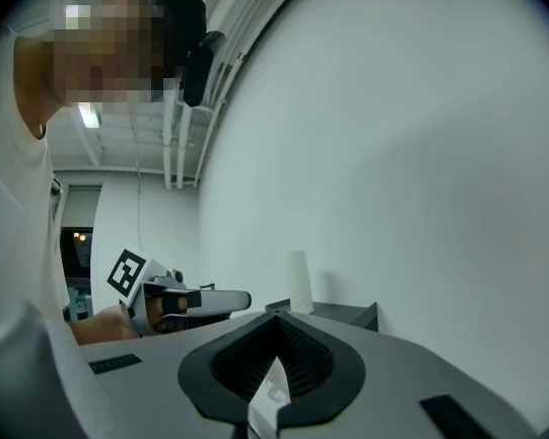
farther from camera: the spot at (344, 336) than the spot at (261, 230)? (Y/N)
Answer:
N
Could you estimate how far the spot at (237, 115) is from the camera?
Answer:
around 81.6 centimetres
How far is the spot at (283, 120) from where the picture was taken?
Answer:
around 40.4 centimetres
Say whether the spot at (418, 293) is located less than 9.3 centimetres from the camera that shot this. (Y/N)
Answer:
N
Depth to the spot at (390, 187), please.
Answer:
around 17.4 centimetres
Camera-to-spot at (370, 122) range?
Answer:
around 19.6 centimetres
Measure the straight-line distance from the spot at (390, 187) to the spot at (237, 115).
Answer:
around 93.6 centimetres
